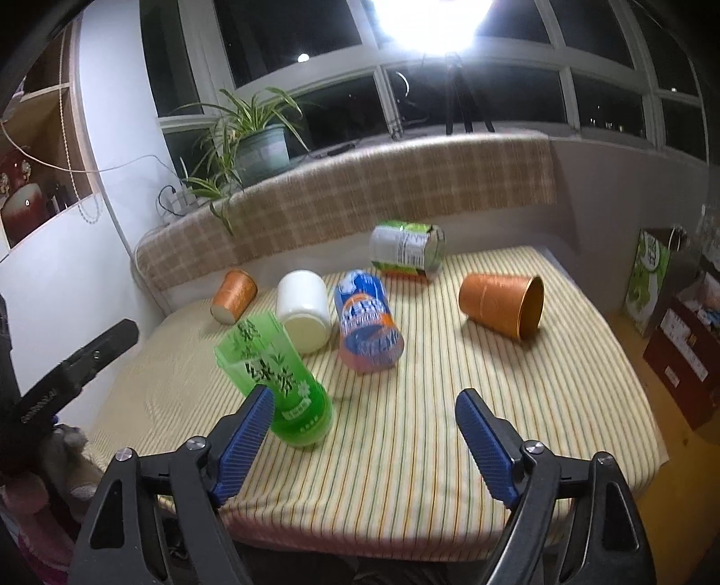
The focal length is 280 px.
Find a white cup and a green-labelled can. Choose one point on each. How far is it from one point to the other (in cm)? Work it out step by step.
White cup: pixel (301, 309), depth ≈ 31.0 cm
Green-labelled can: pixel (401, 246), depth ≈ 38.3 cm
Offset across the image ≈ 15.4 cm
Depth offset = 38.3 - 31.0 = 7.3 cm
Distance = √(offset across the image² + depth offset²) = √(15.4² + 7.3²) = 17.0 cm
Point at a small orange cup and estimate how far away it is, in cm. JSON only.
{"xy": [506, 303], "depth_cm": 24.9}
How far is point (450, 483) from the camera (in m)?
0.18
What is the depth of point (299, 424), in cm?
21.6
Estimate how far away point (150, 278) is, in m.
0.56
